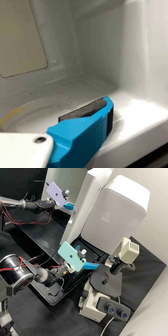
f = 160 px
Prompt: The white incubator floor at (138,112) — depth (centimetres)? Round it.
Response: 19 cm

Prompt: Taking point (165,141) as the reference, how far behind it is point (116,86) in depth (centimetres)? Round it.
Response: 9 cm

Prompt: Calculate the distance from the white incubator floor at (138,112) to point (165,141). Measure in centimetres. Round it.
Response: 4 cm

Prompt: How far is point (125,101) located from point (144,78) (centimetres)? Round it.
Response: 5 cm

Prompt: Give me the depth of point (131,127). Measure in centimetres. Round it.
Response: 17 cm

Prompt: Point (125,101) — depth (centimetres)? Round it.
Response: 23 cm

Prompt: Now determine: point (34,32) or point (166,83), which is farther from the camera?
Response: point (34,32)

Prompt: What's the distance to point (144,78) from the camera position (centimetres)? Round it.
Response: 20 cm

